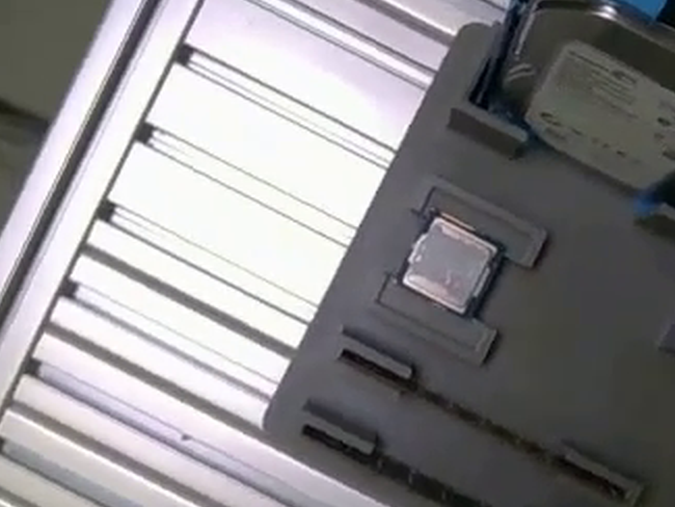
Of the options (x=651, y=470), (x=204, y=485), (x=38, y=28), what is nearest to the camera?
(x=651, y=470)

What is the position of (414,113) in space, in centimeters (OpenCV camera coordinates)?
(3.5, -6.2, 37.3)

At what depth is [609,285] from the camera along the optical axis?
353 mm

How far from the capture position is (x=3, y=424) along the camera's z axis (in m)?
0.385

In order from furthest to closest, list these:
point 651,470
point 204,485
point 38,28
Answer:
point 38,28
point 204,485
point 651,470

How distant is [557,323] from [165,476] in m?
0.192

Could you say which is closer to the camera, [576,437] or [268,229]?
[576,437]

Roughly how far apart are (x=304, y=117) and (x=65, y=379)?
0.162 metres

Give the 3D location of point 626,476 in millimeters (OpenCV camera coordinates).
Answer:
(124, 96, 336)

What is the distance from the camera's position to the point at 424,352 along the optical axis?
1.174 feet

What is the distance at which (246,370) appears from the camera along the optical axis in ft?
1.234

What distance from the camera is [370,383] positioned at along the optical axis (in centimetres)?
35.7

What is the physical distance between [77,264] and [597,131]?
23.5 cm

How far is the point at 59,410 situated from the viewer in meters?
0.384

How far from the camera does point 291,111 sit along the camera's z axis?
1.247 ft

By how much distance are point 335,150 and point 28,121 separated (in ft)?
3.062

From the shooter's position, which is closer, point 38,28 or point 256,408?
point 256,408

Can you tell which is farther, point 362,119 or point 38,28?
point 38,28

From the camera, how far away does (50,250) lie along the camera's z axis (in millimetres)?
385

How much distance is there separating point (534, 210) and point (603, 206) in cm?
3.0

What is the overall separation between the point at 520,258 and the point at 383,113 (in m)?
0.090

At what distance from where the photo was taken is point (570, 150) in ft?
1.114

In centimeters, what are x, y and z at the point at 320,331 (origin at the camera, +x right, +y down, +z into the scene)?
(-0.7, 3.5, 36.4)
